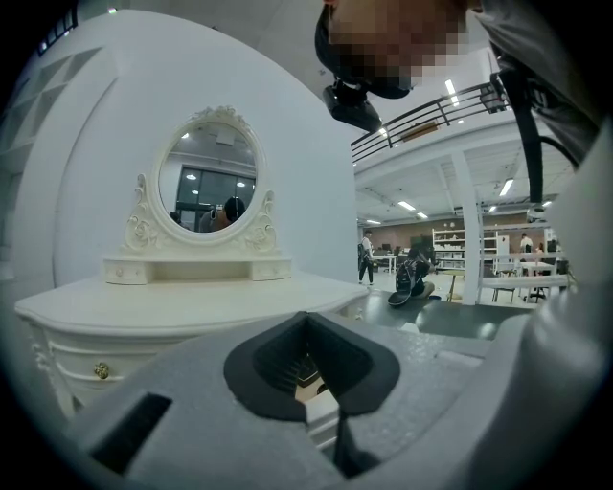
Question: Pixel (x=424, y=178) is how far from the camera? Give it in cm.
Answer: 270.8 cm

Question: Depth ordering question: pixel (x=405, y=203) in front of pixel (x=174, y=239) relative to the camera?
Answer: no

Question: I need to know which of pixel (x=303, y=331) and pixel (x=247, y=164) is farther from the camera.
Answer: pixel (x=247, y=164)

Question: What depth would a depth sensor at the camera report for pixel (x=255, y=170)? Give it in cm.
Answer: 66.5 cm

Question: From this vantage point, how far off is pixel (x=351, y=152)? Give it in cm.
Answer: 113.2 cm

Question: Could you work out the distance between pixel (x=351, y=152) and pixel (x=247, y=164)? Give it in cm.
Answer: 93.8 cm

